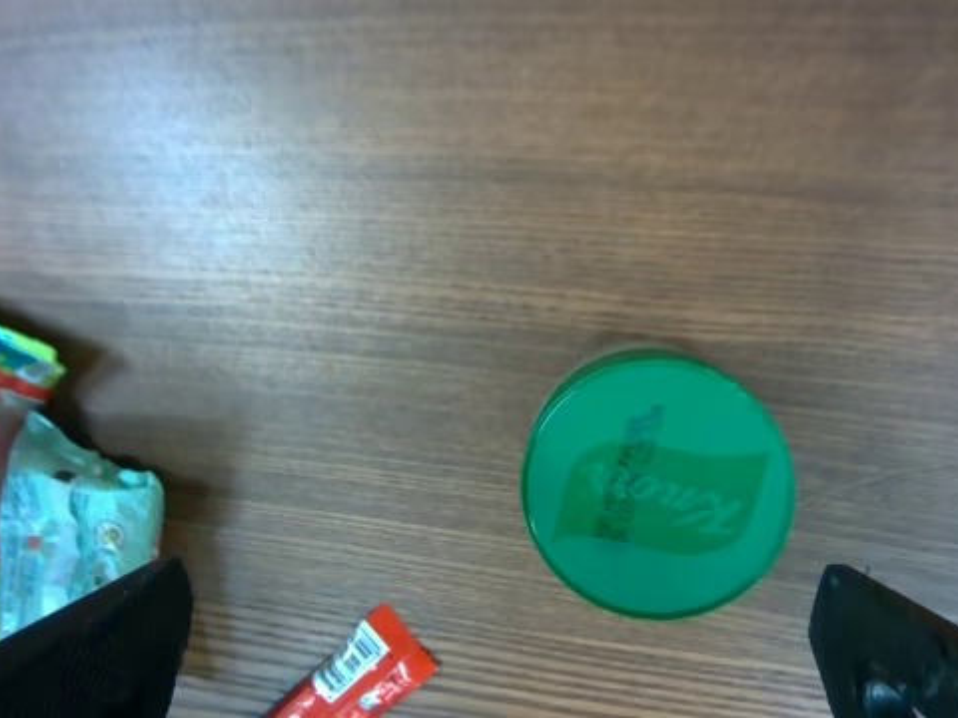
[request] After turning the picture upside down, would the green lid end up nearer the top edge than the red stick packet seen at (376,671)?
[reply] No
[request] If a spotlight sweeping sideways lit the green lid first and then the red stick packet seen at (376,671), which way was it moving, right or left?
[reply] Left
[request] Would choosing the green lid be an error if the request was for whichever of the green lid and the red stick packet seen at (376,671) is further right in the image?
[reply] No
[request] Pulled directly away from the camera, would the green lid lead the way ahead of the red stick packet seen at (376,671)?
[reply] No
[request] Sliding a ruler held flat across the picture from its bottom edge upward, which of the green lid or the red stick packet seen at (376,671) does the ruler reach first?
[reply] The red stick packet
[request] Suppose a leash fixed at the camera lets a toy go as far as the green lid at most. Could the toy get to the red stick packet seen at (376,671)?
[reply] No
